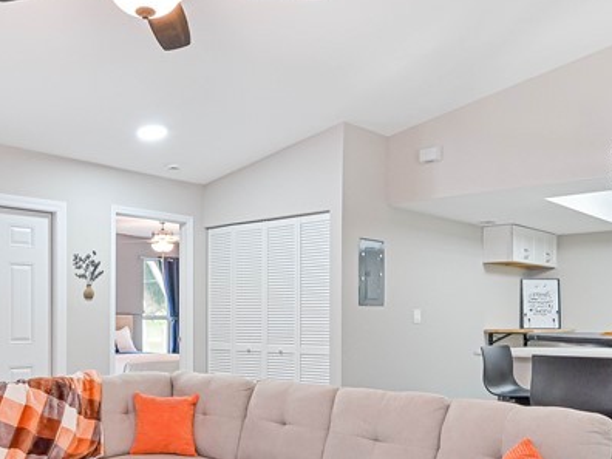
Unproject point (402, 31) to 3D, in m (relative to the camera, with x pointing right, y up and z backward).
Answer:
(0.52, 1.11, -4.28)

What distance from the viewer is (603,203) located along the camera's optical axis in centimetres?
667

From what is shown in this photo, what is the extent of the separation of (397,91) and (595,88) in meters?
1.25

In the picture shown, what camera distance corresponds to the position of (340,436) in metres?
3.01

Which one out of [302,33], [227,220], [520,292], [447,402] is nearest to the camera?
[447,402]

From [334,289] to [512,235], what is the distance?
2.36 m

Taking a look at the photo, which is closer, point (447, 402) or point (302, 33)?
point (447, 402)

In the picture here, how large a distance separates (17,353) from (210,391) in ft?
7.24

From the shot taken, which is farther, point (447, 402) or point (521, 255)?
point (521, 255)

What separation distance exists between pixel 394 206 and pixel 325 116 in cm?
104

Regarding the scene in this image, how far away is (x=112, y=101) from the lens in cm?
458

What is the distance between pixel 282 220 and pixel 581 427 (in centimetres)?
358

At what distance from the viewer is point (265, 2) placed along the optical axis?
3735 millimetres

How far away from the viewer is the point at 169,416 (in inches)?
136

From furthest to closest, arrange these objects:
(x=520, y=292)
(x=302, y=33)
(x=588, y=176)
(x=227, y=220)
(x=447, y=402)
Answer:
(x=520, y=292), (x=227, y=220), (x=588, y=176), (x=302, y=33), (x=447, y=402)

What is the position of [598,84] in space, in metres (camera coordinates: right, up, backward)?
(1.84, 0.89, -4.89)

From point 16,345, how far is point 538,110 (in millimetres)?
4149

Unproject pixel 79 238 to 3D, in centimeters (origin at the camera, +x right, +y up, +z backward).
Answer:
(-186, -9, -540)

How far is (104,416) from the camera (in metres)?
3.36

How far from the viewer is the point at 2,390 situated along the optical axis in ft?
10.1

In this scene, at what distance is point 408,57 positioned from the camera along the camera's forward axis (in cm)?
463

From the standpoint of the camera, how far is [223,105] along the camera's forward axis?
489 centimetres

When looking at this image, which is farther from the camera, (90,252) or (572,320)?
(572,320)
